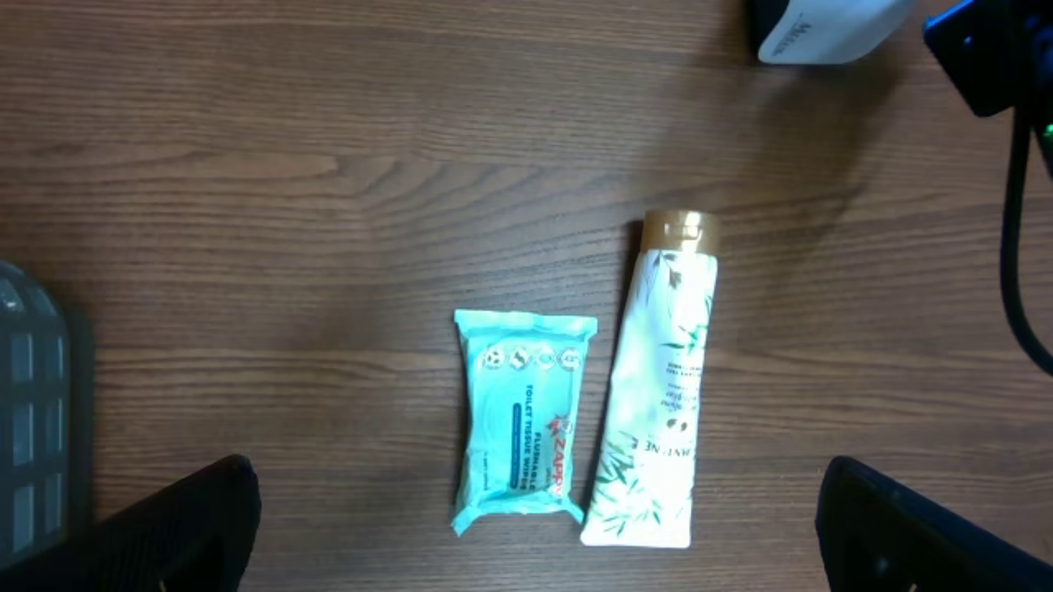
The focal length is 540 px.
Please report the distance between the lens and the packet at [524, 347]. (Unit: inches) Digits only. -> 12.6
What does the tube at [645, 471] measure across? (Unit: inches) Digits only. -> 2.1
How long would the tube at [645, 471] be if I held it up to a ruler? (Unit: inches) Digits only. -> 8.1
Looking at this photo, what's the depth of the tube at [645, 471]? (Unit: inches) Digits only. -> 12.4
